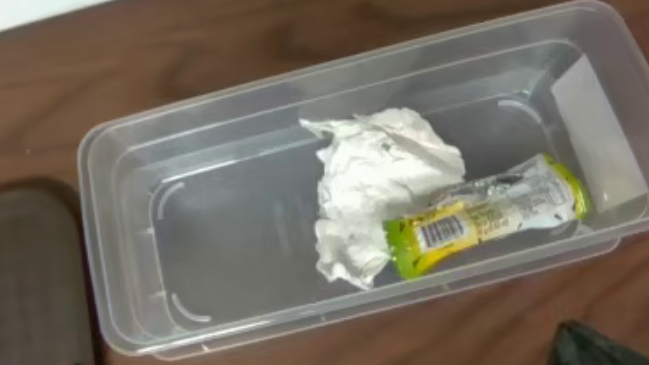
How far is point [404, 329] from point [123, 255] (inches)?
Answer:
I'd say 7.5 inches.
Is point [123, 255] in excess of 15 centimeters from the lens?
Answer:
Yes.
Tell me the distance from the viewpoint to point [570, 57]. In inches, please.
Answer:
About 14.6 inches from the camera.
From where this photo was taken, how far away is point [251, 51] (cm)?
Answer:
Looks like 44.5 centimeters.
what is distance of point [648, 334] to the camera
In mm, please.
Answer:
The depth is 391 millimeters.
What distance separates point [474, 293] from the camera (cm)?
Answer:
Maybe 39.6 centimeters.
